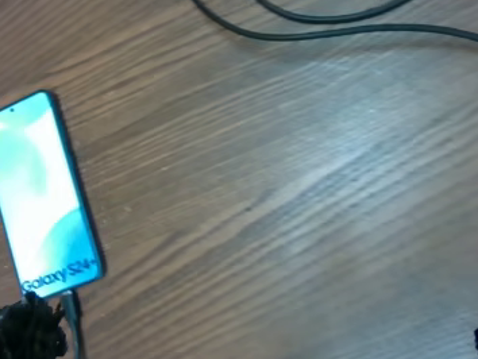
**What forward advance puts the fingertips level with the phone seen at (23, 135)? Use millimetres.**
255 millimetres forward.

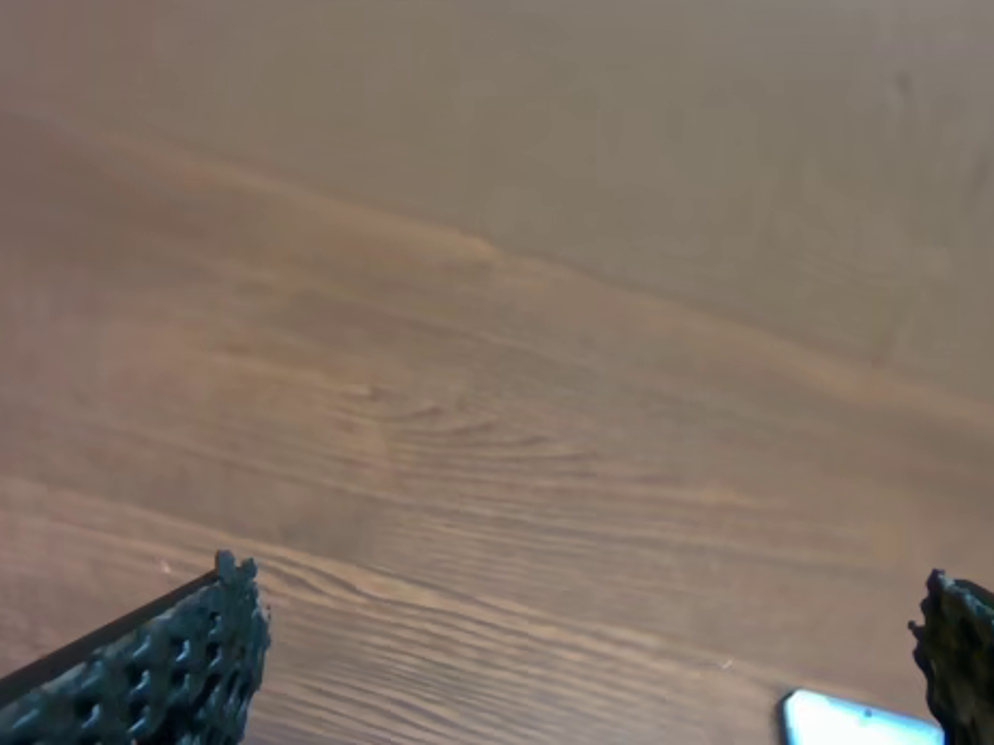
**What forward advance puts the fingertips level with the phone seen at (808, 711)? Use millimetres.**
125 millimetres forward.

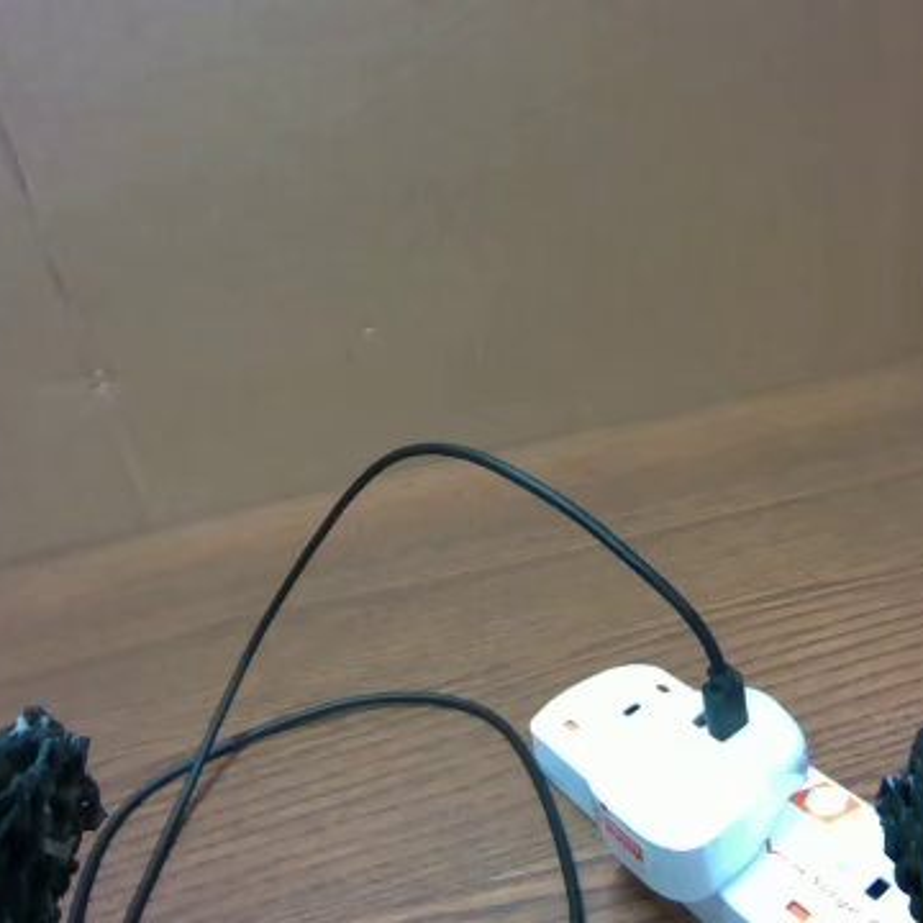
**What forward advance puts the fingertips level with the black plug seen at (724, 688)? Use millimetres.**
137 millimetres forward.

